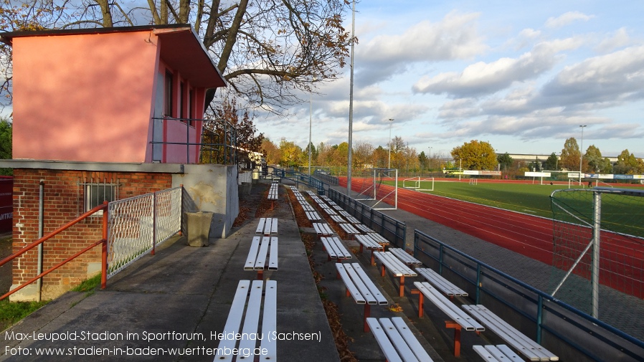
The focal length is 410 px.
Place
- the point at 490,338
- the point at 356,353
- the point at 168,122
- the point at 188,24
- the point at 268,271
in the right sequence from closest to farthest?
the point at 356,353 < the point at 490,338 < the point at 268,271 < the point at 188,24 < the point at 168,122

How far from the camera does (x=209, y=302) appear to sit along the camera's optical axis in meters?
5.21

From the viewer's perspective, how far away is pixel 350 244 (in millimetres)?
12617

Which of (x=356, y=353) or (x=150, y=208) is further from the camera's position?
(x=150, y=208)

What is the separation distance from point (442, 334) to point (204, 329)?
328 centimetres

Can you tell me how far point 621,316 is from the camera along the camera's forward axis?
7402 millimetres

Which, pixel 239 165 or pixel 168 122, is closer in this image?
pixel 168 122

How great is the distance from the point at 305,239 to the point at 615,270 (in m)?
8.47

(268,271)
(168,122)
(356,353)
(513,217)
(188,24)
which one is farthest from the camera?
(513,217)

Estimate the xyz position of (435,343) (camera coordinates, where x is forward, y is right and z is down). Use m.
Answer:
(5.47, 1.50, 2.15)

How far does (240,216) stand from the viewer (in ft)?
45.6

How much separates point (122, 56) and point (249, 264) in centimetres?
587

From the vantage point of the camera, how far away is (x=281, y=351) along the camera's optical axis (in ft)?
13.0

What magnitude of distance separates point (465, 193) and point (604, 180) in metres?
49.2

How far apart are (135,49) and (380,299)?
7487 millimetres

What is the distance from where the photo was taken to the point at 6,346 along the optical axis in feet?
12.2

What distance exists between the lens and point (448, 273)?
27.3 ft

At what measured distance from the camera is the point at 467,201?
3281 cm

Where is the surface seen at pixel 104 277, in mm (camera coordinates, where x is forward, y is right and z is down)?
(5391, -2831, 1250)

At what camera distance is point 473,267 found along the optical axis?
727 centimetres

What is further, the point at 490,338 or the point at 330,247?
the point at 330,247

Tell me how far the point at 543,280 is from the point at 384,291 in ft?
16.2

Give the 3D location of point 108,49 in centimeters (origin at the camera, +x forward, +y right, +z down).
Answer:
(904, -465, -288)
